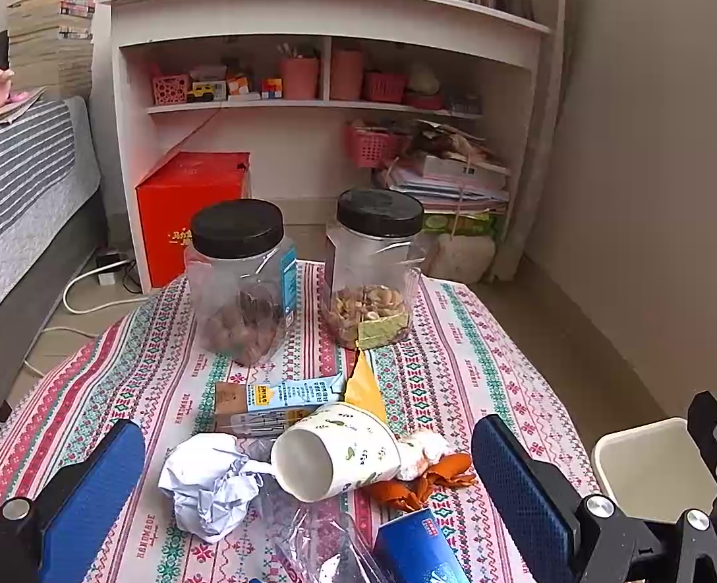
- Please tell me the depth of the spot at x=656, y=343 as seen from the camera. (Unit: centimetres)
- Depth: 69 centimetres.
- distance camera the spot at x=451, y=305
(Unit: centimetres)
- Roughly 56 centimetres from the viewpoint.
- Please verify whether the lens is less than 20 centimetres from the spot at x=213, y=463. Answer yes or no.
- no
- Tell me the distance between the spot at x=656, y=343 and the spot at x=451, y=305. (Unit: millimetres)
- My estimate is 538 millimetres.
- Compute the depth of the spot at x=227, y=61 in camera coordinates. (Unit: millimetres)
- I'd say 963 millimetres.
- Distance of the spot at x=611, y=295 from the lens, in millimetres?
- Estimated at 836 millimetres.
